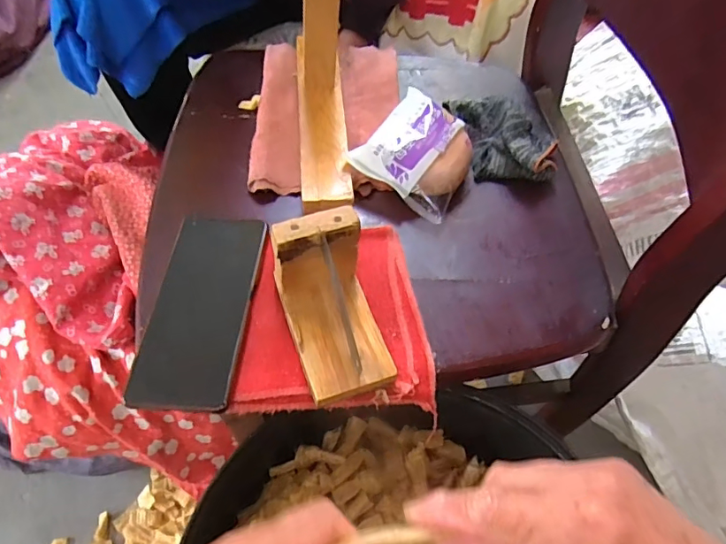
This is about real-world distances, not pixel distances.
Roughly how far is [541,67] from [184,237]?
0.44m

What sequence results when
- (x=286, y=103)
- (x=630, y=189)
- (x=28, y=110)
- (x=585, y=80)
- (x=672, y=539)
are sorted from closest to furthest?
1. (x=672, y=539)
2. (x=286, y=103)
3. (x=630, y=189)
4. (x=585, y=80)
5. (x=28, y=110)

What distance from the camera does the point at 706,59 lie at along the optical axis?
1.174 feet

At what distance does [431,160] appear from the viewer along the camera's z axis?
1.490 feet

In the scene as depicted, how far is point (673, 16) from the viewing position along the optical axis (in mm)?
388

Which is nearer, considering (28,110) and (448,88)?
(448,88)

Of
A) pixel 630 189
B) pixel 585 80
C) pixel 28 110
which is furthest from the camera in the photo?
pixel 28 110

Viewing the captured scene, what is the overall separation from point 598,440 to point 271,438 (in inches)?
21.21

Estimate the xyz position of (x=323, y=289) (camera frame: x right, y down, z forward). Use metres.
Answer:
(-0.030, 0.014, 0.383)

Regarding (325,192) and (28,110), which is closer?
(325,192)

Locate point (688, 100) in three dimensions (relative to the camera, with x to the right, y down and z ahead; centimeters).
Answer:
(23.6, -12.4, 36.6)

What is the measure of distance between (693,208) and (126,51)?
66.5cm

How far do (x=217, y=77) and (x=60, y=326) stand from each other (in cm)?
34.0

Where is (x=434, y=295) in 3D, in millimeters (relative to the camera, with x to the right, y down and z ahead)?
(58, 19, 409)

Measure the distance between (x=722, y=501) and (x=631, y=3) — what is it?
1.897ft

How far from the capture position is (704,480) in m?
0.61

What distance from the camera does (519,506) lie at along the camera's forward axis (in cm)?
21.9

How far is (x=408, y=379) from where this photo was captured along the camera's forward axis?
366 mm

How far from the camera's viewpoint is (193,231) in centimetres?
42.6

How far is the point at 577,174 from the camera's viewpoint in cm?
51.5

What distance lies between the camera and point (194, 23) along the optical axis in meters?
0.69

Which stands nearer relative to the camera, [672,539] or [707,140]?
[672,539]

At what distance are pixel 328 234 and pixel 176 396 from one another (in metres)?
0.16
